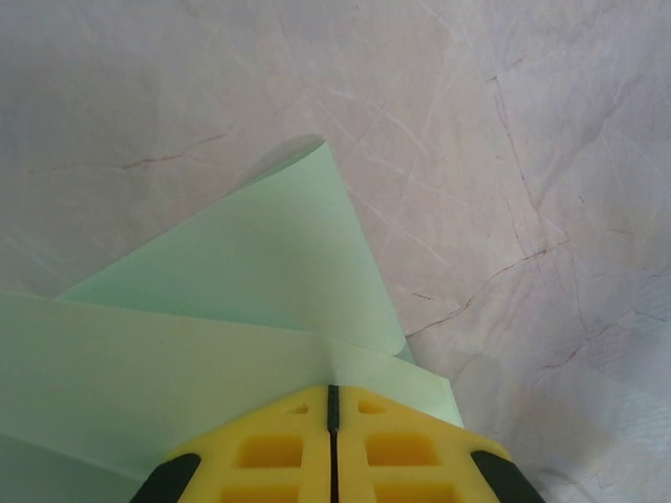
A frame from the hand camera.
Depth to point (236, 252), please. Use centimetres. Approximately 7.4 centimetres.
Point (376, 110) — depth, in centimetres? 8.4 centimetres or so.
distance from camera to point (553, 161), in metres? Roughly 0.121 metres from the viewpoint.
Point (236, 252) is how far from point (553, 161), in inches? 3.9 inches
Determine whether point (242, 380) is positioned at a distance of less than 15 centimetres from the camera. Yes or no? Yes
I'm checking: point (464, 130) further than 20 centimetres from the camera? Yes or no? No
